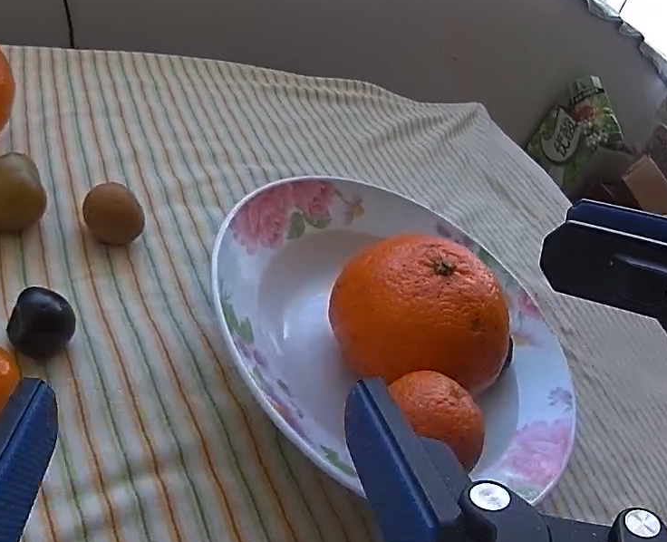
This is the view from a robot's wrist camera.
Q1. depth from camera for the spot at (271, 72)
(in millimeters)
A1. about 412 millimeters

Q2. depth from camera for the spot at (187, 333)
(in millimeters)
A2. about 210 millimeters

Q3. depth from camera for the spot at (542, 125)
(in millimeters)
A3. about 893 millimeters

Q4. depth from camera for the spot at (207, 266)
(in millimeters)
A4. about 241 millimeters

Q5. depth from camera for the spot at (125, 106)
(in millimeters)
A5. about 300 millimeters

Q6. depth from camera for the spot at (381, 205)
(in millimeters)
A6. about 288 millimeters

